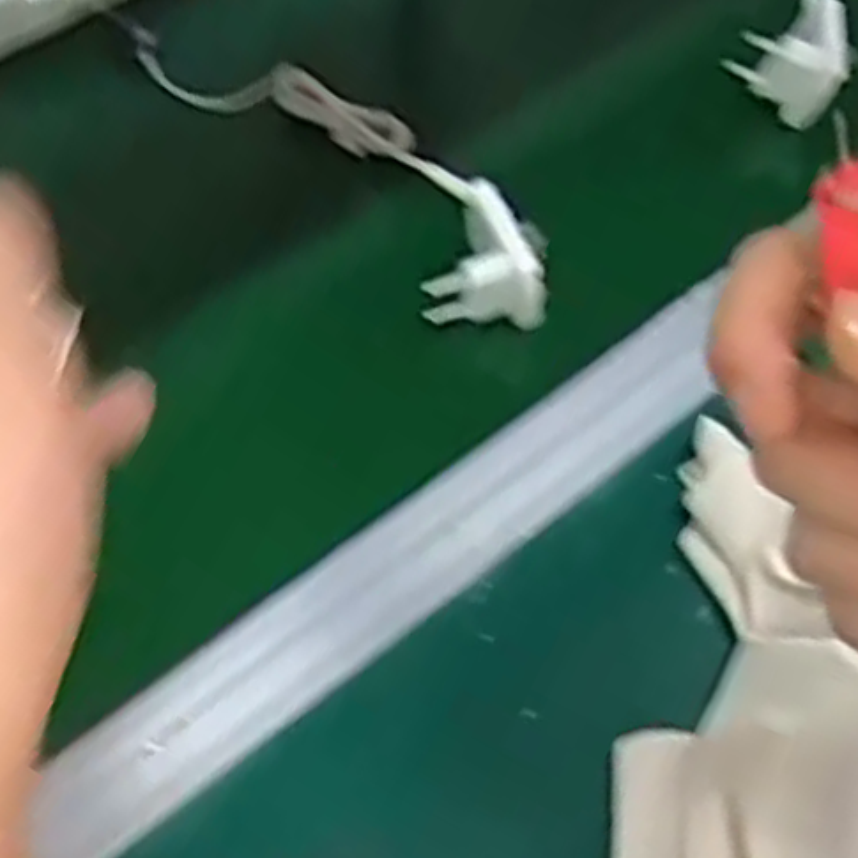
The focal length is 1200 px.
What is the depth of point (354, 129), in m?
0.558
